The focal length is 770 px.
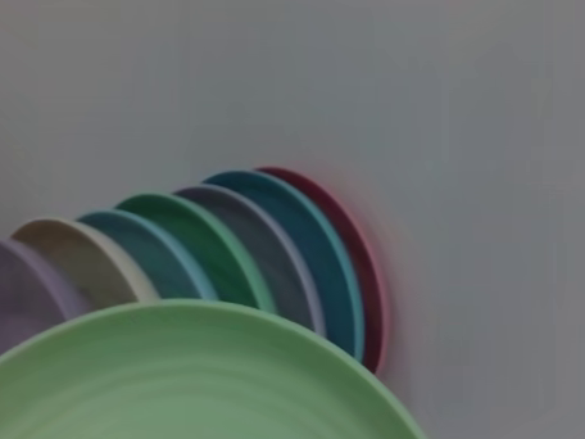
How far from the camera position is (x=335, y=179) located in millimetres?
510

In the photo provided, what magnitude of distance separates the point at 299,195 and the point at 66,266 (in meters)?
0.148

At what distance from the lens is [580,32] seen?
1.285 feet

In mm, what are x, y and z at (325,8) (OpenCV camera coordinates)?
(20, -130, 479)

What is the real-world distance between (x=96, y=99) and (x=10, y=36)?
0.364 ft

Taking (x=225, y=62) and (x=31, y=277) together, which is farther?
(x=225, y=62)

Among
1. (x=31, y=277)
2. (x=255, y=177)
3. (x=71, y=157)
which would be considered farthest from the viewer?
(x=71, y=157)

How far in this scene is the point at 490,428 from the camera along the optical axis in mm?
485

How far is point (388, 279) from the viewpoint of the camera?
50.5 cm

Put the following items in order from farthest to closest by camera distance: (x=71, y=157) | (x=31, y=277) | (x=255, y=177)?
(x=71, y=157)
(x=255, y=177)
(x=31, y=277)

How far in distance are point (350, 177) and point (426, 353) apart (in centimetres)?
12.4

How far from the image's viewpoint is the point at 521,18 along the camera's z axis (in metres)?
0.408

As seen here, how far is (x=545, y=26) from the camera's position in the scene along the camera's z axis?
40.1 centimetres

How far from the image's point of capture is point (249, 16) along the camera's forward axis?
1.693 ft

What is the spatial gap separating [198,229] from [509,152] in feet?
0.596

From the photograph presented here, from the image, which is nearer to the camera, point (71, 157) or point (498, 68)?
point (498, 68)

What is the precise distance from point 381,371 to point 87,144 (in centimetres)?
31.3

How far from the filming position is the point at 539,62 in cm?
40.8

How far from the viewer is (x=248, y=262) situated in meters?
0.446

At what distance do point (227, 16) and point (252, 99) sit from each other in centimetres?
5.8

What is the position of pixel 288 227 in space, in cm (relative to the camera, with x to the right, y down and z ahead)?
(-0.3, 0.5, 48.3)

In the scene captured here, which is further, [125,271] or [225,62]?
[225,62]

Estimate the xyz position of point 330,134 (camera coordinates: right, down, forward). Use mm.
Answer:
(25, -55, 503)
